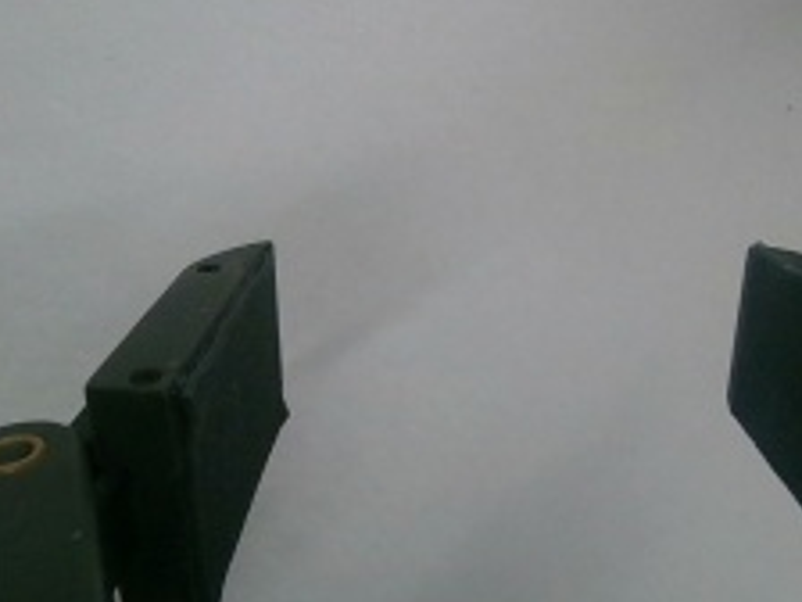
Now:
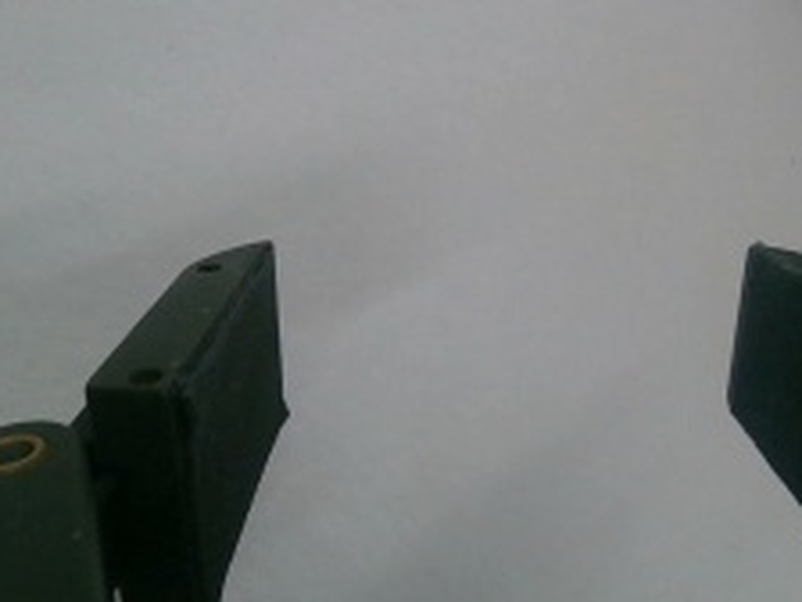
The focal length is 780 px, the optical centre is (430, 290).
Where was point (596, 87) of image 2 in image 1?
[569, 53]
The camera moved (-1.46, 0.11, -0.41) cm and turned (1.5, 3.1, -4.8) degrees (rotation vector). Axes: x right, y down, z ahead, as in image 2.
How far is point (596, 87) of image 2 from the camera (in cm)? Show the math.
Same point in image 1: (569, 53)
Lens distortion: small
Corrected for the turn = (569, 53) rotated by (-1.5, -3.1, 4.8) degrees = (543, 88)
Parallax in x = 543 - 596 = -53 px
Pixels from centre = 543 - 430 = 113 px
Depth = (focal length × move right - pixels from centre × move ahead) / parallax = (780 × (-1.46) - 113 × (-0.41)) / (-53) = (-1138.8 - (-46.33)) / (-53) = -1092.47 / (-53) = 20.6 cm
